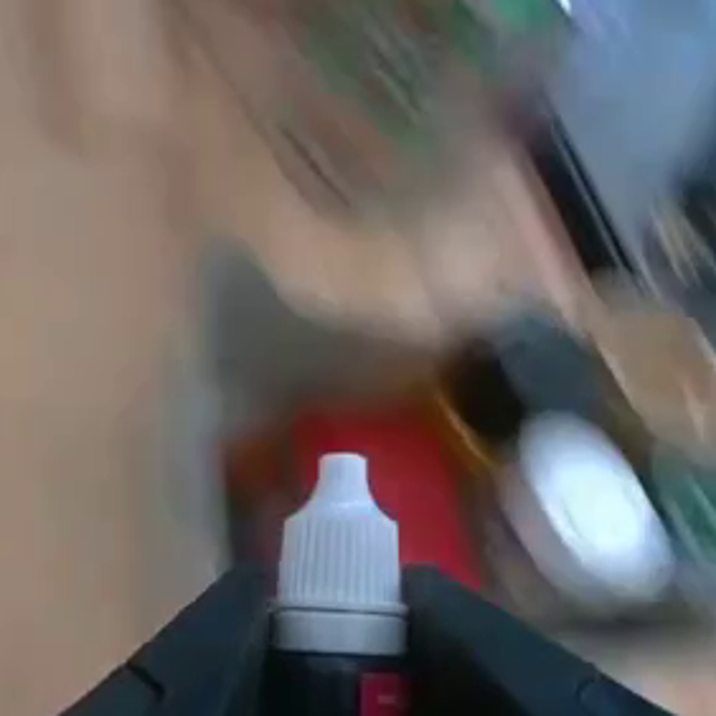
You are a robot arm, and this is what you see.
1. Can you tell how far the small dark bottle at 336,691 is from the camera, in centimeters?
9cm
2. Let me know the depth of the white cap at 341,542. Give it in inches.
4in
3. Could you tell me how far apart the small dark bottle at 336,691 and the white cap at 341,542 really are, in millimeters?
17mm
